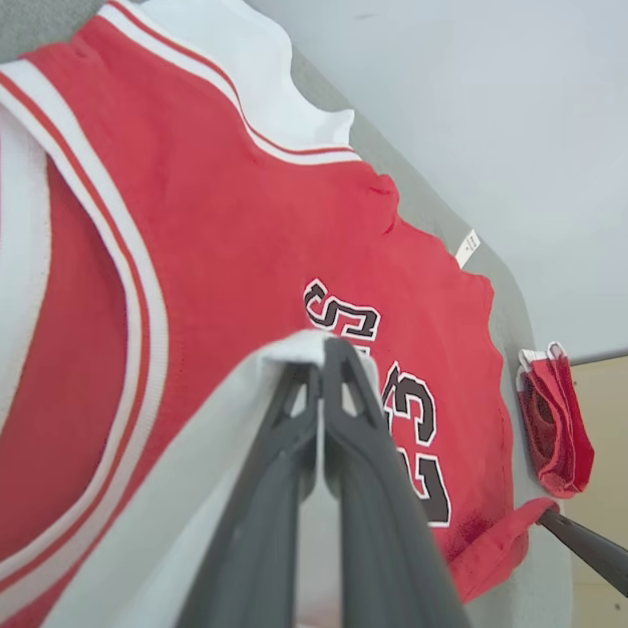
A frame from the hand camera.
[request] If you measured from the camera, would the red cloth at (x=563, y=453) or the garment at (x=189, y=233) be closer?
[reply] I'd say the garment.
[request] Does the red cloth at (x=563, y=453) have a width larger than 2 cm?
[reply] yep
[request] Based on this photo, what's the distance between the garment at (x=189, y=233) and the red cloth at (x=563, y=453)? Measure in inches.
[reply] 16.6 in
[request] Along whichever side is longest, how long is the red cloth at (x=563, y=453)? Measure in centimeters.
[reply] It's about 13.6 cm long.
